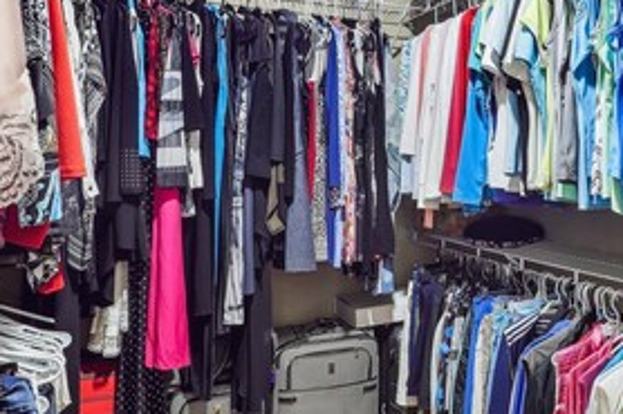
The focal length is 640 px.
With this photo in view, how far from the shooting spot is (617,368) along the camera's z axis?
1556 millimetres

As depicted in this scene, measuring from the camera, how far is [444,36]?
7.65 ft

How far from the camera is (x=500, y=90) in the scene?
2.02 m

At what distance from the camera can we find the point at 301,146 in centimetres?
262

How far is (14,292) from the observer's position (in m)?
2.74

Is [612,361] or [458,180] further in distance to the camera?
[458,180]

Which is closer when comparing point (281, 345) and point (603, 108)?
point (603, 108)

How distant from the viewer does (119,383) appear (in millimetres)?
2612

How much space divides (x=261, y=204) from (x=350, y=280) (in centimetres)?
77

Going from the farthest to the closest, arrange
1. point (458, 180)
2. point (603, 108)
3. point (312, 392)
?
point (312, 392) → point (458, 180) → point (603, 108)

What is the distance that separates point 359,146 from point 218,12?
765mm

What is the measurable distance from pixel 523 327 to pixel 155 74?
1583 mm

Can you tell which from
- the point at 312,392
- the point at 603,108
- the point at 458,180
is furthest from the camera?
the point at 312,392

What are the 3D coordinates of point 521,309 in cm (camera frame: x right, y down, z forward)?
(69, 34, 203)

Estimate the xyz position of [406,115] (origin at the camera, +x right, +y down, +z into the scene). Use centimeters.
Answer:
(40, -38, 261)

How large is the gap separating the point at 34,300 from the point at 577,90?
6.50 feet

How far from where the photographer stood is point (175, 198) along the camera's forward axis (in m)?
2.52

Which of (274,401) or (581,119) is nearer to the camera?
(581,119)

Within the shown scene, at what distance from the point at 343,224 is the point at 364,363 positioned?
0.60 metres

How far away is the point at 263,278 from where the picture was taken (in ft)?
8.69

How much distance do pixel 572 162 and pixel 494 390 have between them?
2.49 feet

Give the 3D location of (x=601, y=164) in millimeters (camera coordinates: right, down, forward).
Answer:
(759, -110, 1557)

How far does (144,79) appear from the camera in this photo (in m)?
2.48
